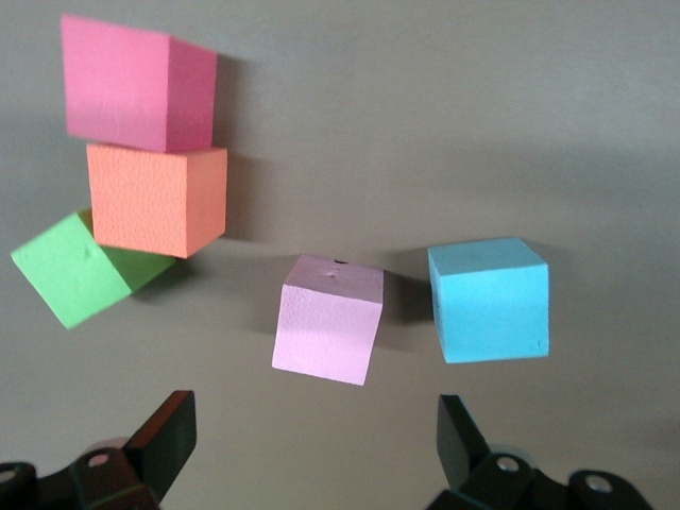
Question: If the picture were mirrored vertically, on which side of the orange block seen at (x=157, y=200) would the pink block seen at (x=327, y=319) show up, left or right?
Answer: right

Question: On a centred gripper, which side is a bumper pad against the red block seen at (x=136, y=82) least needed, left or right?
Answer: right

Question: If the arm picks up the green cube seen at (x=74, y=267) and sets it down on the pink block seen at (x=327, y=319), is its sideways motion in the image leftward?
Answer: no

